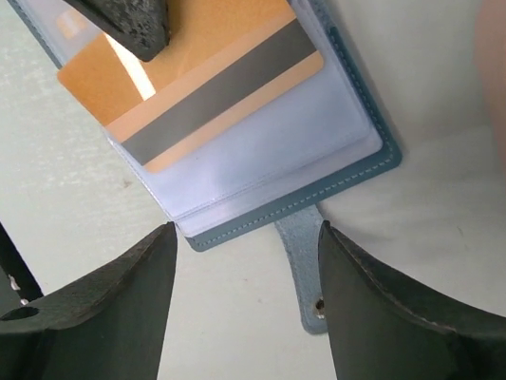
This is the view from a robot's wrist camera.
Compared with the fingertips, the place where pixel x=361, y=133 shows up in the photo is higher.
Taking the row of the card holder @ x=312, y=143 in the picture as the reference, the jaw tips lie below it.
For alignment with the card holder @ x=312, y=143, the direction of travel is right.
